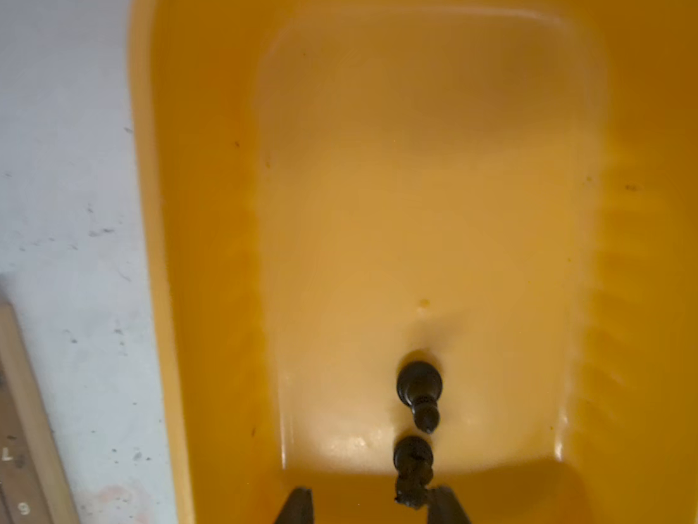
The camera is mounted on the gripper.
Best lateral move for the gripper to clear the oblong yellow plastic tray seen at <464, 75>: left.
best vertical move in the frame to get closer to the oblong yellow plastic tray seen at <464, 75>: up
